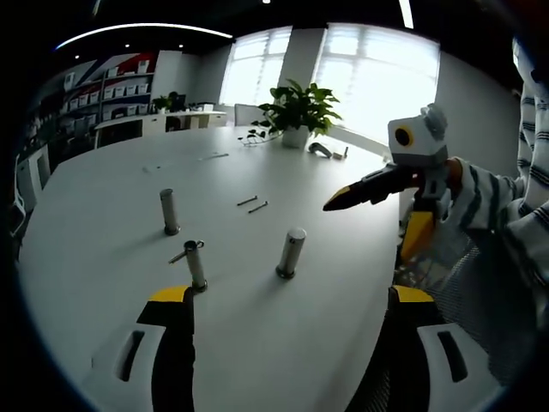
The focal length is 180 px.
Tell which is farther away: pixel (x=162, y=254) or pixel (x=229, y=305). pixel (x=162, y=254)
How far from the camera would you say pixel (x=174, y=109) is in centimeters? 257.6 centimetres
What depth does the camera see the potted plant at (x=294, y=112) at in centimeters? 77.3 centimetres
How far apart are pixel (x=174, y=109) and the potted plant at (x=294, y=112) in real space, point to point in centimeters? 319.2 centimetres
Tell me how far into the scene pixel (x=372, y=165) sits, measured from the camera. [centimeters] 105.7 centimetres
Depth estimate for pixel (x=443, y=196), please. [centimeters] 13.6 centimetres
